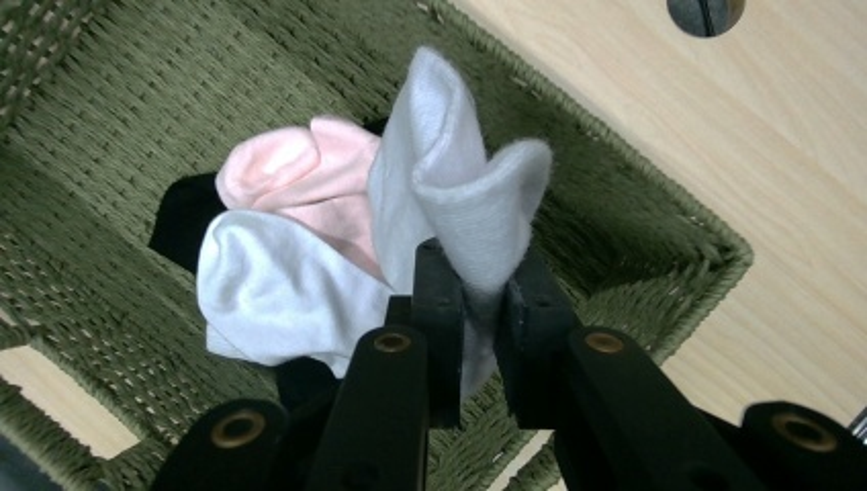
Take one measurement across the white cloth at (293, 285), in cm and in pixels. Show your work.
Physical span: about 7.6 cm
Edge pixels: (278, 362), (305, 228)
Span in pixels = sqrt((305 - 278)^2 + (362 - 228)^2) = 137 px
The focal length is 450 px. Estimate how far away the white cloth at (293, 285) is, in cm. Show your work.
Depth = focal length * physical span / span in pixels = 450 * 7.6 / 137 = 25.0 cm
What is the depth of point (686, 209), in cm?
17.4
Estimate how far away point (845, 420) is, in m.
0.289
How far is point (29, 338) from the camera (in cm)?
23.5
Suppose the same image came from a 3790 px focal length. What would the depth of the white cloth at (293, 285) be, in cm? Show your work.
Depth = focal length * physical span / span in pixels = 3790 * 7.6 / 137 = 210.2 cm
